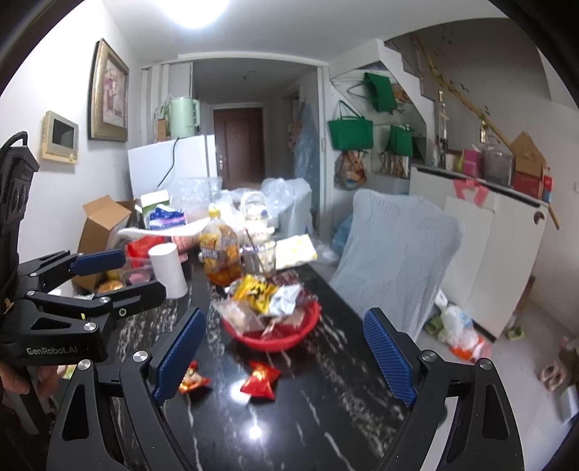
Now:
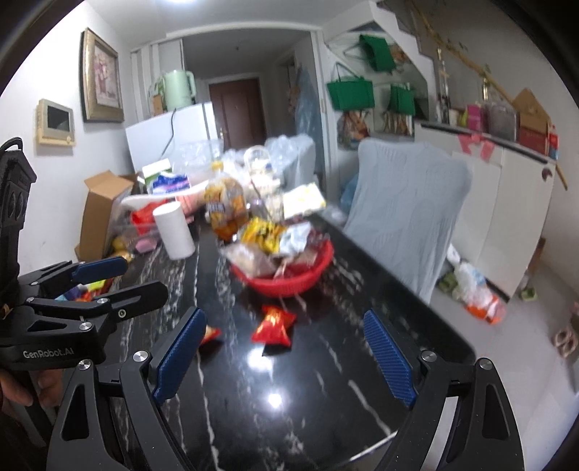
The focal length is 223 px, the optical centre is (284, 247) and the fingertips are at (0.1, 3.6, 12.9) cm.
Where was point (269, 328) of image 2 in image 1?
[256, 383]
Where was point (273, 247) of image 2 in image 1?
[263, 308]
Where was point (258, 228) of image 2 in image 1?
[250, 287]
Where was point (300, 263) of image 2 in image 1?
[288, 324]
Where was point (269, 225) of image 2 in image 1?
[261, 285]
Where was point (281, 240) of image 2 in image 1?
[271, 300]
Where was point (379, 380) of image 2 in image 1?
[352, 433]
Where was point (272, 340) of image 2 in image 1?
[258, 393]
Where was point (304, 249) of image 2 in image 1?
[292, 311]
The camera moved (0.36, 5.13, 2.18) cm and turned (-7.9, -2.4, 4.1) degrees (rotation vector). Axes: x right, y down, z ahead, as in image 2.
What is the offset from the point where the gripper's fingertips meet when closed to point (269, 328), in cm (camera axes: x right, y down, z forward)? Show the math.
Same point in image 1: (256, 383)
Lens distortion: too large to triangulate
Depth ≈ 28.5 cm
Right of the camera ≈ -2.0 cm
Down from the camera ≈ 10.8 cm
Offset = (right, down, depth) - fingertips = (-2.0, 10.8, 28.5) - (0.1, 3.6, 12.9) = (-2.1, 7.2, 15.6) cm
Between the fingers? no
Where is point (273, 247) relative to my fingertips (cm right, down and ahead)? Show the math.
Same point in image 1: (263, 308)
Lens distortion: small
With the camera's turn undone = (263, 308) rotated by (7.9, 2.4, -4.1) degrees = (276, 277)
Shift in y = 277 - 247 = 30 px
Pixels from centre = 277 - 247 = 30 px
Depth = (focal length * move down - pixels from centre * move ahead) / shift = (223 * 5.13 - 30 * 2.18) / 30 = (1143.99 - 65.4) / 30 = 1078.59 / 30 = 36.0 cm
Right of the camera = (x - centre x) * depth / focal length = (273 - 284) * 36.0 / 223 = -1.8 cm
Down from the camera = (y - centre y) * depth / focal length = (247 - 247) * 36.0 / 223 = 0.0 cm
Offset = (right, down, depth) - fingertips = (-1.8, 0.0, 36.0) - (0.1, 3.6, 12.9) = (-1.9, -3.6, 23.1) cm
Between the fingers? no
